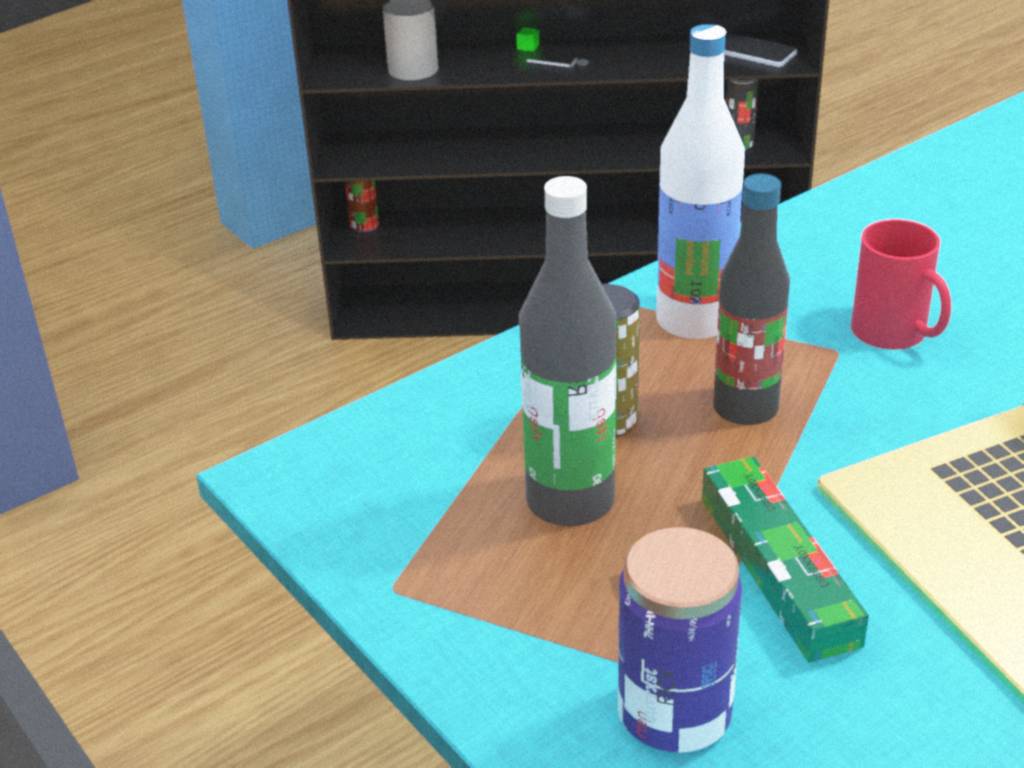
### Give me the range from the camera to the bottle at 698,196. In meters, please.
1.38 m.

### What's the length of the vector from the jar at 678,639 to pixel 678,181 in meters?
0.52 m.

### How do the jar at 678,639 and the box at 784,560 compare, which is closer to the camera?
The jar.

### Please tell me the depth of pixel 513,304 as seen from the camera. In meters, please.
2.89 m.

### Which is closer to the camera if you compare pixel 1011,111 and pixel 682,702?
Pixel 682,702.

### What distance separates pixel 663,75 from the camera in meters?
2.51 m.

